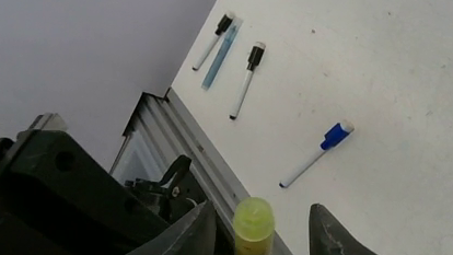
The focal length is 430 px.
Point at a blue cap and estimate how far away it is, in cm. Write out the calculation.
Location: (340, 131)
Opposite edges: (321, 147), (349, 123)
Apparent size = √((349 − 321)² + (147 − 123)²) = 37 px
Actual size ≈ 4.0 cm
Depth = focal length × actual size / apparent size = 430 × 4.0 / 37 = 46.5 cm
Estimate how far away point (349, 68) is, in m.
0.470
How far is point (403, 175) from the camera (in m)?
0.396
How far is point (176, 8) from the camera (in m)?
0.740
